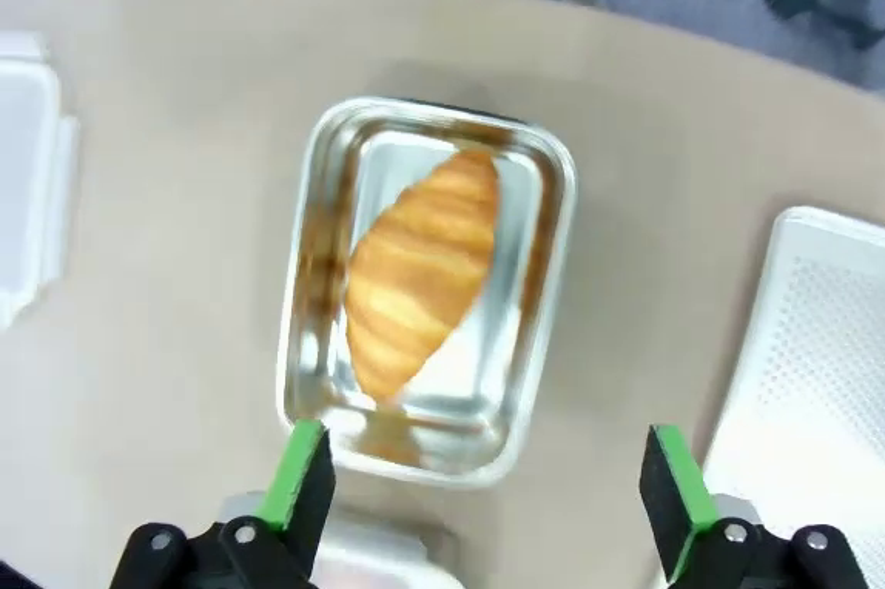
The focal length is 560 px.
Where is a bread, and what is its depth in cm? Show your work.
Position in the image: (420, 264)
Edges: (350, 357), (495, 172)
Apparent size = √((495 - 350)² + (357 - 172)²) = 235 px
Physical size ≈ 12.3 cm
Depth = focal length · physical size / apparent size = 560 · 12.3 / 235 = 29.3 cm
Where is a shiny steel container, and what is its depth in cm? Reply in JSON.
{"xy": [454, 430], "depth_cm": 31.6}
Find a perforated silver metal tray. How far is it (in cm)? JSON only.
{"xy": [851, 429], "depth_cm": 32.3}
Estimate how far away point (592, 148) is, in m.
0.30
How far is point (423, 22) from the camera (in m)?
0.29
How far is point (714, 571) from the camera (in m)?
0.08
